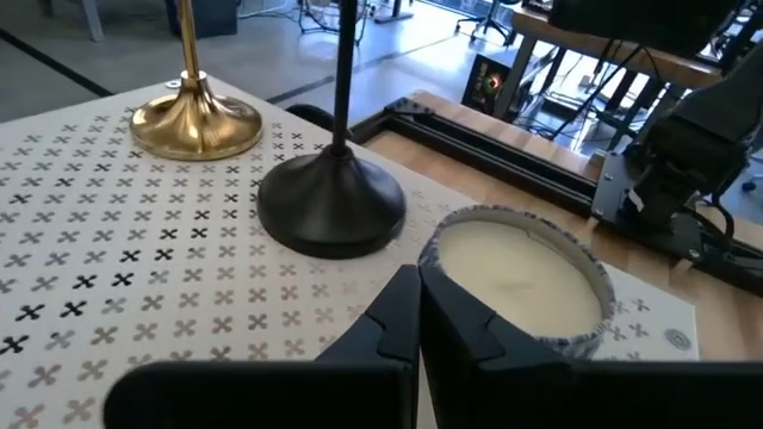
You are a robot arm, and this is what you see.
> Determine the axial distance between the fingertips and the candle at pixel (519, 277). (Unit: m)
roughly 0.026 m
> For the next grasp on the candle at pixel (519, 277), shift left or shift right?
right
